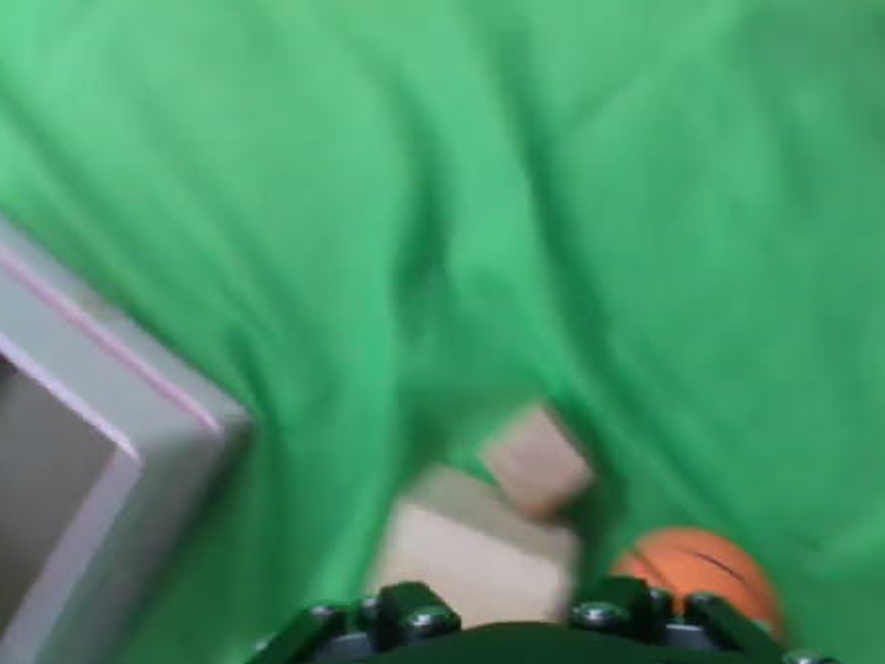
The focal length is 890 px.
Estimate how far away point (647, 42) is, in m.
0.340
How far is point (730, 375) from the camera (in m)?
0.343
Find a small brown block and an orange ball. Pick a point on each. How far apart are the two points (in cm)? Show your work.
Small brown block: at (539, 469), depth ≈ 32.7 cm
Orange ball: at (684, 560), depth ≈ 30.1 cm
Gap across the image ≈ 5.6 cm
Depth gap = 32.7 - 30.1 = 2.6 cm
Total distance = sqrt(gap across the image^2 + depth gap^2) = sqrt(5.6^2 + 2.6^2) = 6.2 cm
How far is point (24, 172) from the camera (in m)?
0.371
